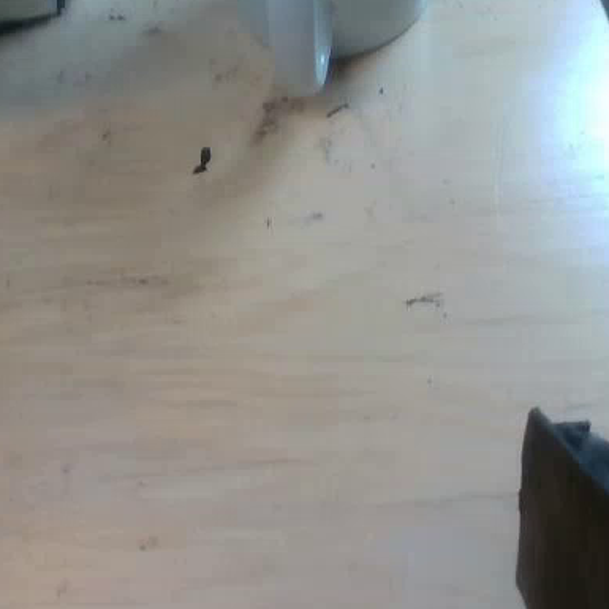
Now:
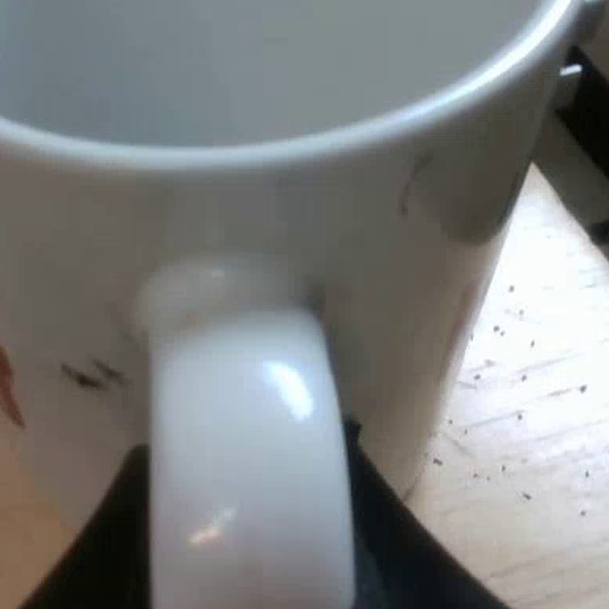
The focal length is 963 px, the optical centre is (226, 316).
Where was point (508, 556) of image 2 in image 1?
[478, 40]
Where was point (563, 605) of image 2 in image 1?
[495, 56]
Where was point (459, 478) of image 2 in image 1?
[467, 15]
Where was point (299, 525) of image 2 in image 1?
out of view
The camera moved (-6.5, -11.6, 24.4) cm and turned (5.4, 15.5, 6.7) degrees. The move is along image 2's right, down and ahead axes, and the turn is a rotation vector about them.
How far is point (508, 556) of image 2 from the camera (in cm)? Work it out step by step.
In image 1: (478, 40)
Lens distortion: small
Corrected for the turn = (478, 40) rotated by (-5.4, -15.5, -6.7) degrees = (183, 131)
Disparity in y = 131 - 556 = -425 px
Pixels from centre = 131 - 316 = -185 px
Depth = (focal length · move down - pixels from centre · move ahead) / disparity = (963 · (-11.6) - (-185) · 24.4) / (-425) = (-11170.8 - (-4514)) / (-425) = -6656.8 / (-425) = 15.7 cm
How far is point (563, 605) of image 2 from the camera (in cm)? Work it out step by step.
In image 1: (495, 56)
Lens distortion: small
Corrected for the turn = (495, 56) rotated by (-5.4, -15.5, -6.7) degrees = (201, 145)
Disparity in y = 145 - 605 = -460 px
Pixels from centre = 145 - 316 = -171 px
Depth = (focal length · move down - pixels from centre · move ahead) / disparity = (963 · (-11.6) - (-171) · 24.4) / (-460) = (-11170.8 - (-4172.4)) / (-460) = -6998.4 / (-460) = 15.2 cm
